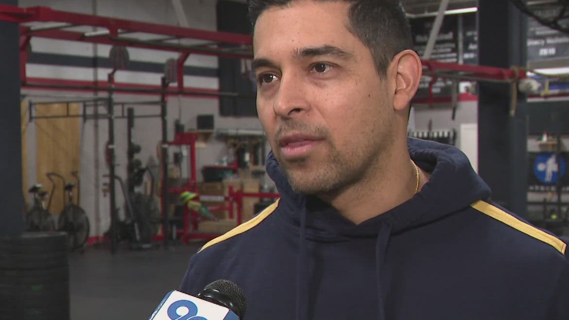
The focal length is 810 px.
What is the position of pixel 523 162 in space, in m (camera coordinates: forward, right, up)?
(9.44, 2.78, -0.03)

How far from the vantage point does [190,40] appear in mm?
15832

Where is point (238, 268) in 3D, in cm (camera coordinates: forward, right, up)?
(126, -7, -17)

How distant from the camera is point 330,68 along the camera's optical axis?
1161mm

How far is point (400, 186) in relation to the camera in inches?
49.7

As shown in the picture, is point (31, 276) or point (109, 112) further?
point (109, 112)

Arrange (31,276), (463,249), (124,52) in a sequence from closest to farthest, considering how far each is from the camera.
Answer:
(463,249) → (31,276) → (124,52)

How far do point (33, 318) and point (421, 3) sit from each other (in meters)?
13.4

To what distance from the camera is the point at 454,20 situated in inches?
617

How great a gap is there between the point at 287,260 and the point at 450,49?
49.5ft

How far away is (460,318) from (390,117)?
0.32m

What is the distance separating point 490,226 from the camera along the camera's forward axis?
3.92ft

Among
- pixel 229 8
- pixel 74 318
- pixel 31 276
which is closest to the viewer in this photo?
pixel 31 276

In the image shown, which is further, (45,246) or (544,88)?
(544,88)

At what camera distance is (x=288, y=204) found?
1.27 meters

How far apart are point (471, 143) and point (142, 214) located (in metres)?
7.82

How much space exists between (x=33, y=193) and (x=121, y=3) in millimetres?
3532

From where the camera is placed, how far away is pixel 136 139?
13211 mm

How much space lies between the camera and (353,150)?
118cm

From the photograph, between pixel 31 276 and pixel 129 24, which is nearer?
pixel 31 276

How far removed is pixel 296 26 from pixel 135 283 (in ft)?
24.9

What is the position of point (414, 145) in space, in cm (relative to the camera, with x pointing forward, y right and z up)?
(137, 22, 2)

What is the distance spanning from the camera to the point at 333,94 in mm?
1148
